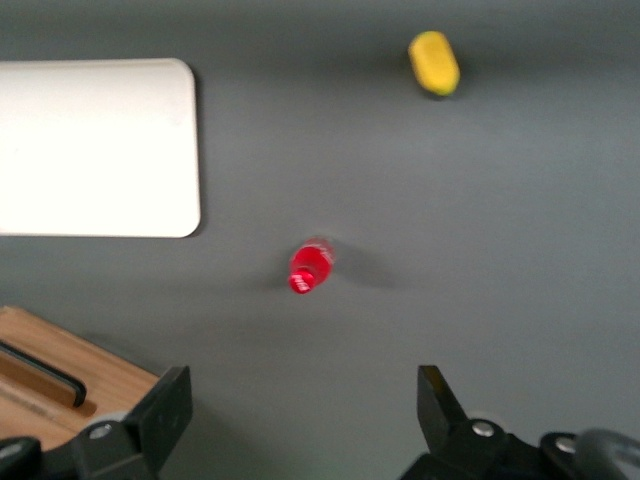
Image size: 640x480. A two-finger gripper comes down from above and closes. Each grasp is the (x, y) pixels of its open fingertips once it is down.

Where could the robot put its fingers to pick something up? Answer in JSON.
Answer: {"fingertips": [[409, 78], [455, 57]]}

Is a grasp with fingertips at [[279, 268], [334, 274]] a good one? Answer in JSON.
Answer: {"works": true}

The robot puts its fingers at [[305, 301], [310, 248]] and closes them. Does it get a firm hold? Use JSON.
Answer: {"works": true}

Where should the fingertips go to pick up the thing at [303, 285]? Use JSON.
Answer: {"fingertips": [[277, 275], [333, 270]]}

